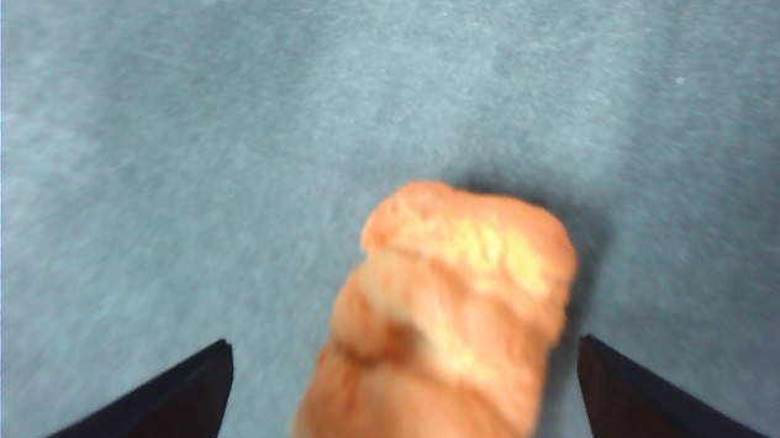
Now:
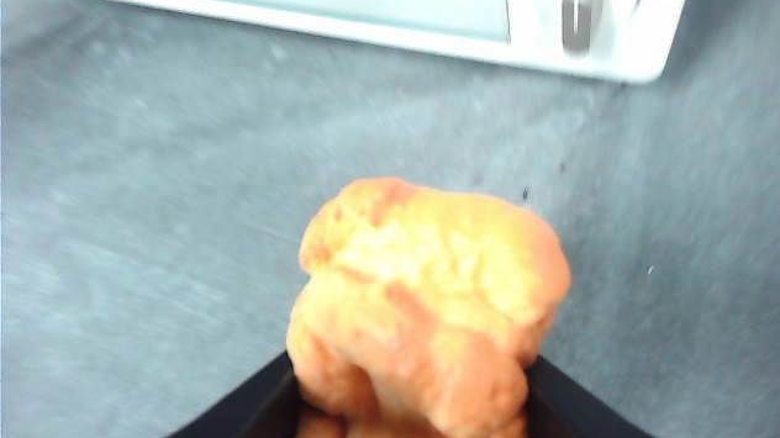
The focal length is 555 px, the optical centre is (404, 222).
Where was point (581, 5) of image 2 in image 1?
out of view
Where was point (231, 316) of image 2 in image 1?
[107, 174]
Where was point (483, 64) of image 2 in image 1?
out of view
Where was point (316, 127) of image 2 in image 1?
out of view
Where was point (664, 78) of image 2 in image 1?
out of view
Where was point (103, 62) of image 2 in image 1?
out of view
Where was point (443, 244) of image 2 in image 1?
moved
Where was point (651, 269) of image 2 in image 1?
[681, 80]
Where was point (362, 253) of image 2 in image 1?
moved
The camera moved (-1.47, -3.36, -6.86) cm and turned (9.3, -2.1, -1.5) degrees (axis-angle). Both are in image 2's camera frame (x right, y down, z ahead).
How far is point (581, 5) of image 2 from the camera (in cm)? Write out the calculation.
In image 1: out of view, so can't triangulate
Estimated depth ~ 18.9 cm
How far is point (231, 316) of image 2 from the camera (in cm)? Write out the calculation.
In image 1: (107, 174)
Lens distortion: small
Without the rotation = (107, 174) rotated by (-9.3, 2.1, 1.5) degrees = (133, 257)
Disparity in x = 133 - 231 = -98 px
Pixels from centre = 133 - 404 = -271 px
Depth = (focal length * move right - pixels from centre * move ahead) / disparity = (555 * (-1.47) - (-271) * (-6.86)) / (-98) = (-815.85 - 1859.06) / (-98) = -2674.91 / (-98) = 27.3 cm
